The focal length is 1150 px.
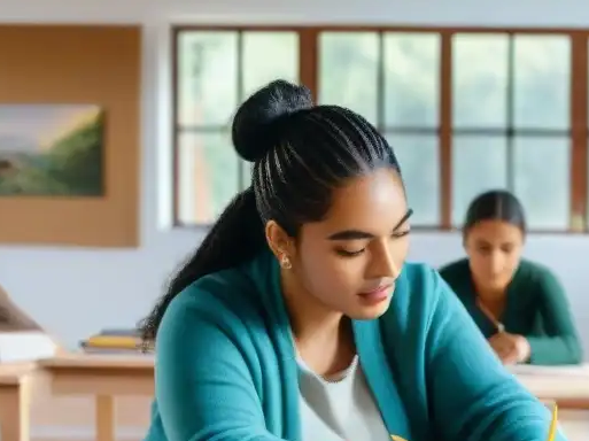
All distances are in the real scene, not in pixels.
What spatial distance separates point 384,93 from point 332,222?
4371 mm

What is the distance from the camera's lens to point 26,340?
11.1 feet

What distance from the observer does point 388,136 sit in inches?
225

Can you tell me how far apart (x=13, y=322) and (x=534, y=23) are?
3.09 m

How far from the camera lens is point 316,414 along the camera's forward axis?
1.49 metres

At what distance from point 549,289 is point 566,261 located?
65.5 inches

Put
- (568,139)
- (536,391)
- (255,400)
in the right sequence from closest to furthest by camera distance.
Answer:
(255,400)
(536,391)
(568,139)

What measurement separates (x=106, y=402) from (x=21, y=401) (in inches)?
65.2

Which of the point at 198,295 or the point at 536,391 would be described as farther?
the point at 536,391

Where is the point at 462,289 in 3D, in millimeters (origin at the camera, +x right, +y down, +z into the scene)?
(573, 238, 3885)

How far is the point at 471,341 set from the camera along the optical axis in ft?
5.13

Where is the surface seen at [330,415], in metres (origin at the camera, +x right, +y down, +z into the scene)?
(0.05, 0.25, 1.50)

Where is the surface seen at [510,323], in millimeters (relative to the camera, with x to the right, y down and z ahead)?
(734, 350, 3853)

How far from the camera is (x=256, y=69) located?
5.87 m

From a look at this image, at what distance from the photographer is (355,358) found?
156 cm

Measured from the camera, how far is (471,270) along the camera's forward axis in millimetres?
3905

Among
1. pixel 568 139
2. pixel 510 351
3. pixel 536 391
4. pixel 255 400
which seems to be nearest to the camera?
pixel 255 400

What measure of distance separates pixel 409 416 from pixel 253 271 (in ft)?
0.94

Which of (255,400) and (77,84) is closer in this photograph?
(255,400)

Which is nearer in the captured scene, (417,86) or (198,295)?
(198,295)

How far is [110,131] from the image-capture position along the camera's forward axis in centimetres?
576

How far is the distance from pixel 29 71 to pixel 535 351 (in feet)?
10.7

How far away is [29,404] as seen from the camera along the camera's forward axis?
3004mm
